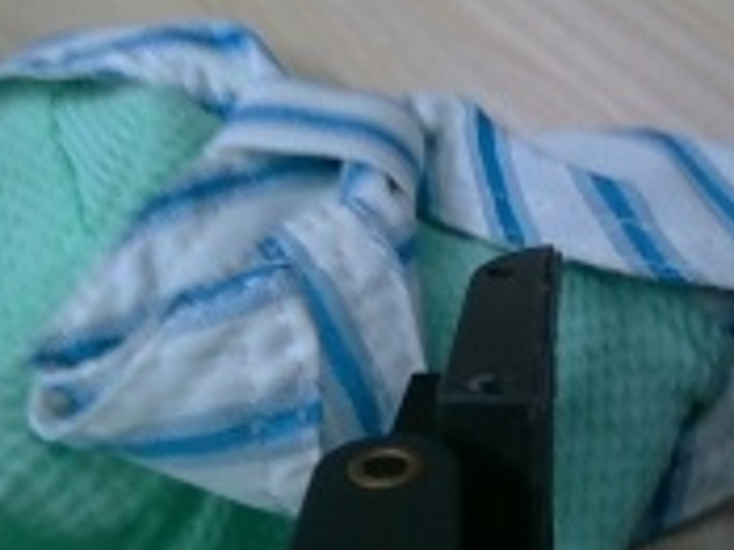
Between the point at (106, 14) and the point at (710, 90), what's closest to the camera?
the point at (710, 90)
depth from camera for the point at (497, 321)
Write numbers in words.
eight centimetres
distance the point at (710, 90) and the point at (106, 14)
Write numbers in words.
twelve centimetres
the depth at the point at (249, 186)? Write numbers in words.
eleven centimetres
